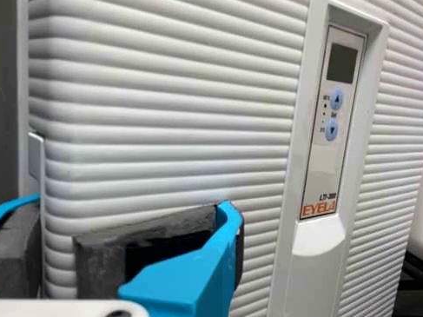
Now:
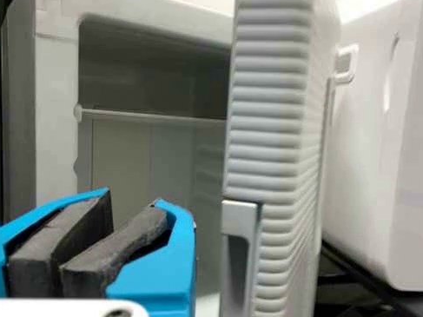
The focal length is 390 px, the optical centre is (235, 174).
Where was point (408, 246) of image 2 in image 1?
out of view
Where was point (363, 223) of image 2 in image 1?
out of view
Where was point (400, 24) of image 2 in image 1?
out of view
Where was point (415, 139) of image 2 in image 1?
out of view
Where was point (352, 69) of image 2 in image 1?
out of view
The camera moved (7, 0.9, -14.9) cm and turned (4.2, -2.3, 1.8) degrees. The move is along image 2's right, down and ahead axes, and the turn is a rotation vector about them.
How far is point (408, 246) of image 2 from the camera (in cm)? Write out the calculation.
In image 1: out of view, so can't triangulate
Estimated depth ≈ 43.3 cm
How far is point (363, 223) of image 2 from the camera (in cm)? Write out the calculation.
In image 1: out of view, so can't triangulate
Estimated depth ≈ 46.8 cm
